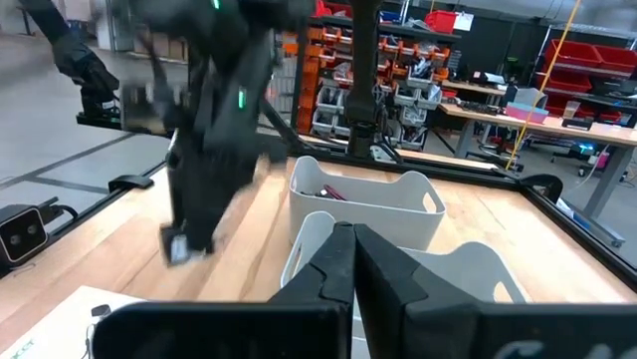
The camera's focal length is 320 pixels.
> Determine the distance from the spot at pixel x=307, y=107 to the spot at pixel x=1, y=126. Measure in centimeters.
About 242.4 cm.
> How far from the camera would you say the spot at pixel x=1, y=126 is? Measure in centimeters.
About 252.4 cm.
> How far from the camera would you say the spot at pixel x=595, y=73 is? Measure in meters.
About 3.155 m.
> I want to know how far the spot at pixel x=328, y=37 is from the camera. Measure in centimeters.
About 207.8 cm.
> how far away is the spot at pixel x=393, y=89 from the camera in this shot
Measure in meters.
About 1.997 m.
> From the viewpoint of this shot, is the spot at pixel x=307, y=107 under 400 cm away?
Yes.
